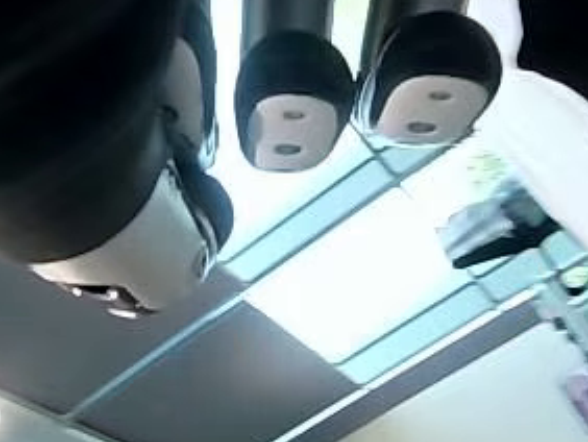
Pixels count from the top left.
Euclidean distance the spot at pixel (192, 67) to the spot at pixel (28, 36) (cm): 5.2
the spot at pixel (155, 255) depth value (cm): 9.7
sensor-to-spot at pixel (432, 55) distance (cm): 12.1
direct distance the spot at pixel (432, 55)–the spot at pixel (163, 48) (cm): 6.4
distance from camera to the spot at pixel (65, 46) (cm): 6.1
